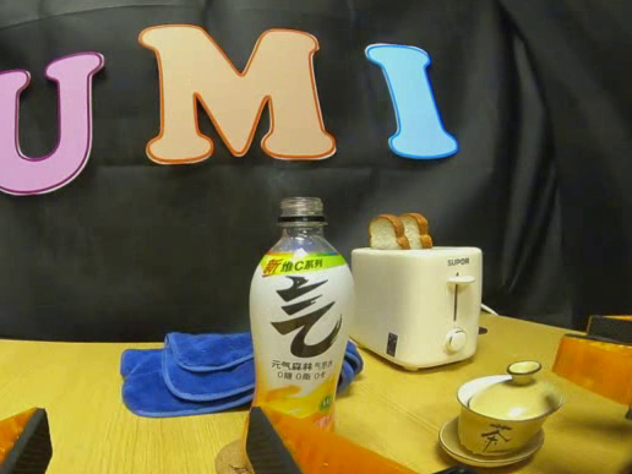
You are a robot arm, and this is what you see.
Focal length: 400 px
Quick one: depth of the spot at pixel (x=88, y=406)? 34.0 centimeters
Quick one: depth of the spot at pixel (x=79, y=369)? 45.3 centimeters
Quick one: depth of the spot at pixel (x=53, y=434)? 26.2 centimeters
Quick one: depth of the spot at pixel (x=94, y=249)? 67.3 centimeters
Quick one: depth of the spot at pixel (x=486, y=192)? 90.9 centimeters
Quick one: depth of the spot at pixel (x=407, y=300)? 52.1 centimeters
